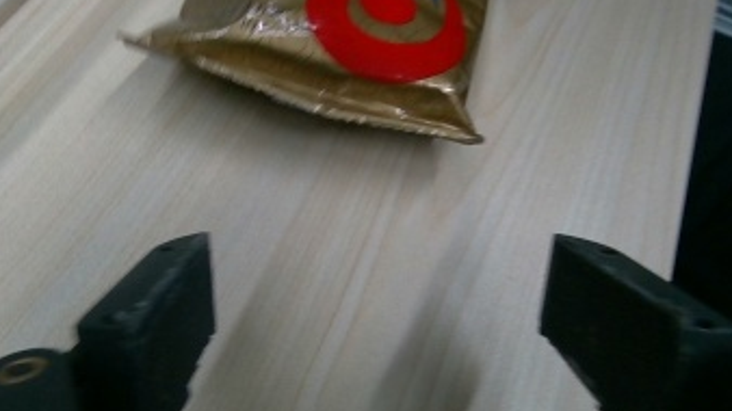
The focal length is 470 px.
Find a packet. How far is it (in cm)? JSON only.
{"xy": [351, 44], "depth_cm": 12.0}
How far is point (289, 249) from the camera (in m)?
0.128
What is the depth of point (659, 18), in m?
0.175
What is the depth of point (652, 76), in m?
0.165
